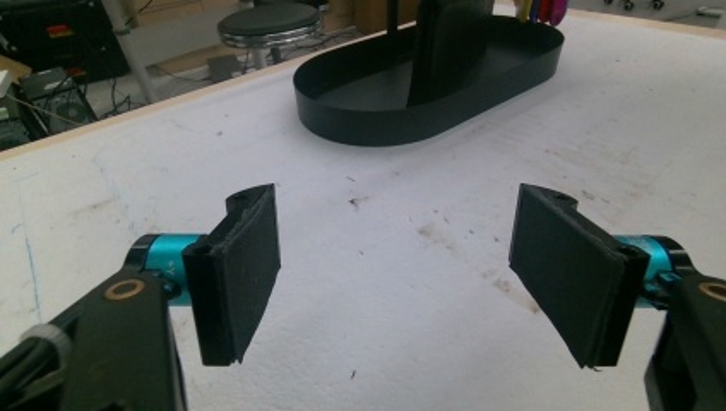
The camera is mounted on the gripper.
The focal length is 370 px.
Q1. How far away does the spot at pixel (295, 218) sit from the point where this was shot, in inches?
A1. 9 inches

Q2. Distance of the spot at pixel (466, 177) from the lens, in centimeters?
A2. 25 centimeters

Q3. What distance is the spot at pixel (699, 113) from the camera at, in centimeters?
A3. 30 centimeters

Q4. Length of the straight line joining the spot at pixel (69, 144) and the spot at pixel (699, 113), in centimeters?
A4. 53 centimeters

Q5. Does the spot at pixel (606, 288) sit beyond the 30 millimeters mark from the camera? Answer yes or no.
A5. Yes

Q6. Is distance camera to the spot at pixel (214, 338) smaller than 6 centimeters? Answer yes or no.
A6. No

